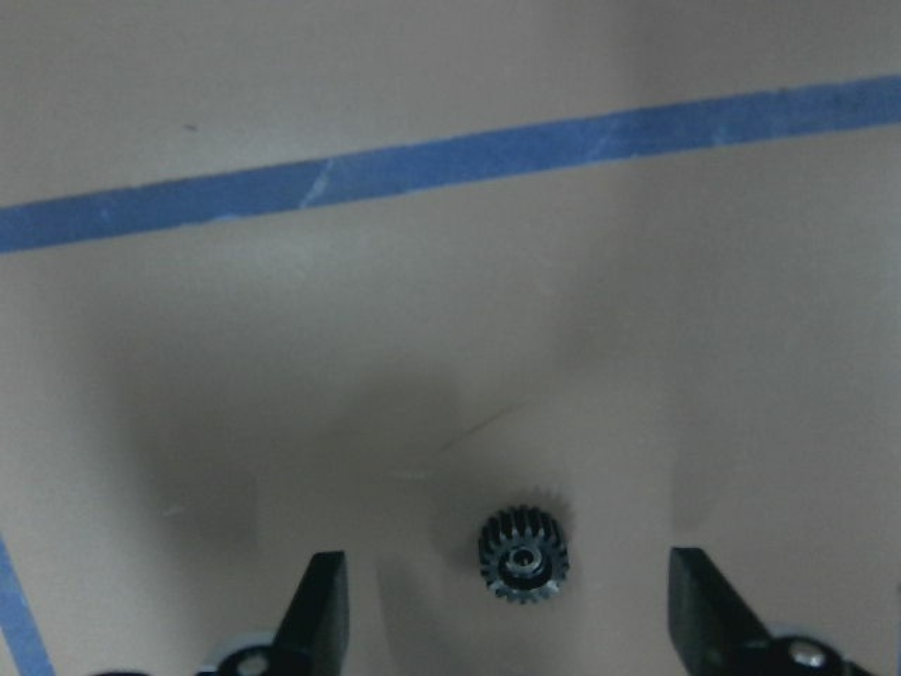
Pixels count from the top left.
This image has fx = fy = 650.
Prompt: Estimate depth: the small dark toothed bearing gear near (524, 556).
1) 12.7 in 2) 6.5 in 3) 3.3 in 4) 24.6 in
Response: 2)

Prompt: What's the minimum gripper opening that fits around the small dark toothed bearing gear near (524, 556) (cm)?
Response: 2.1 cm.

